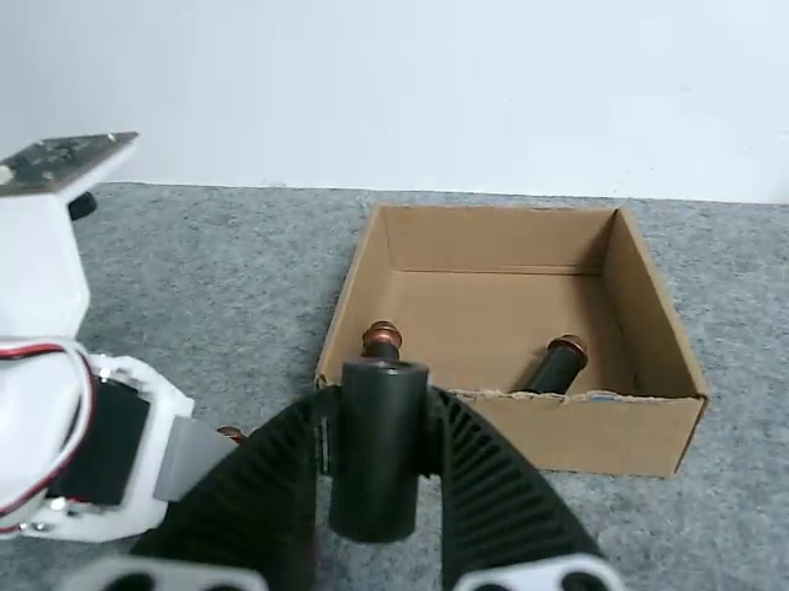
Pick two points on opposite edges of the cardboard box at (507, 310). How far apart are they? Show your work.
Physical size ~ 17.5 cm
Edges: (355, 254), (706, 385)
Apparent size = sqrt((706 - 355)**2 + (385 - 254)**2) = 375 px
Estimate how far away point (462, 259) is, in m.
0.366
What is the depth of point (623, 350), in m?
0.306
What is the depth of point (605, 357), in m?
0.303
